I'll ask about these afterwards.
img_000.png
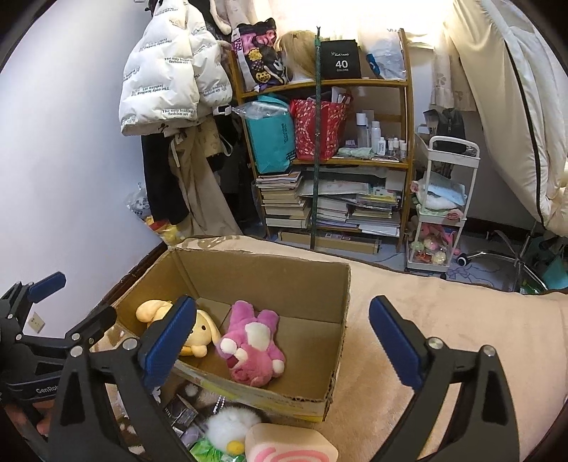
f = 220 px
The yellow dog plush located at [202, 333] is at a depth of 9.4 in.
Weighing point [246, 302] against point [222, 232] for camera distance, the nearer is point [246, 302].
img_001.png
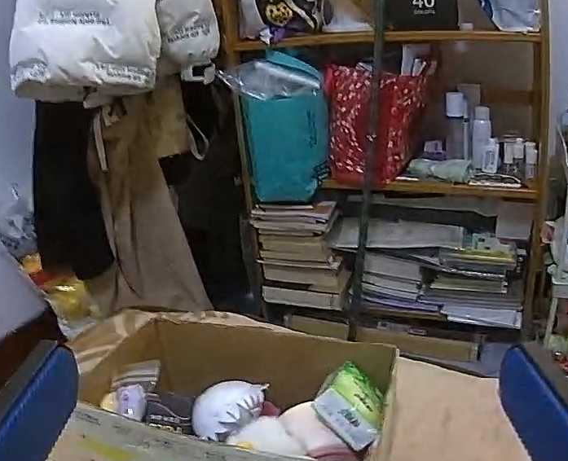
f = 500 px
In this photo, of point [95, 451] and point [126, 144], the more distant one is point [126, 144].
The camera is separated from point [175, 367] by 19.6 in.
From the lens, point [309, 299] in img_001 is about 48.9 in away.
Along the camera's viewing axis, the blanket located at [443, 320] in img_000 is 9.3 in out.
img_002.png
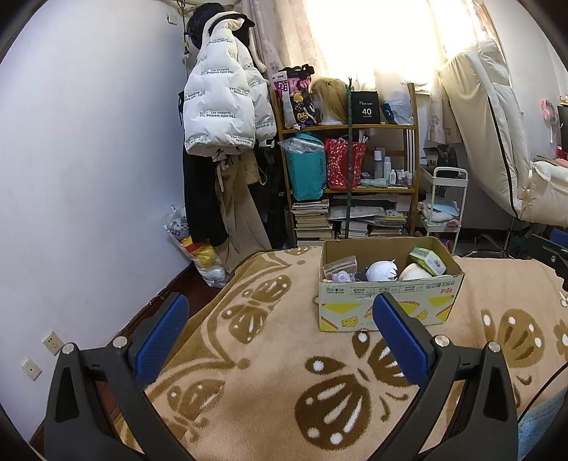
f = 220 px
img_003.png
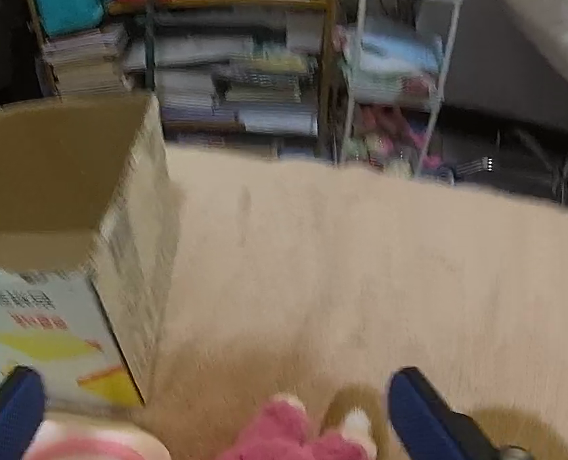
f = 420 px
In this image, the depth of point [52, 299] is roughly 5.2 in.
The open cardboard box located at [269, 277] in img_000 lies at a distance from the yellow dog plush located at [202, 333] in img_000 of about 4.4 in.
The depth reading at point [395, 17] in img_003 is 34.1 in.
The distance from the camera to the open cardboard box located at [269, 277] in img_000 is 10.2 in.
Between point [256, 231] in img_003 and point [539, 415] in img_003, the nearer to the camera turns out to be point [539, 415] in img_003.
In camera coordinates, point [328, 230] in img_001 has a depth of 45.9 in.
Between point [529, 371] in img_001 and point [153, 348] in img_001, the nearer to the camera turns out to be point [529, 371] in img_001.
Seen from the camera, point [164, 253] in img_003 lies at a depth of 9.8 in.
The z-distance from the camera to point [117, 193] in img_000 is 34.5 in.
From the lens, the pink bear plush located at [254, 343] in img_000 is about 8.7 in away.
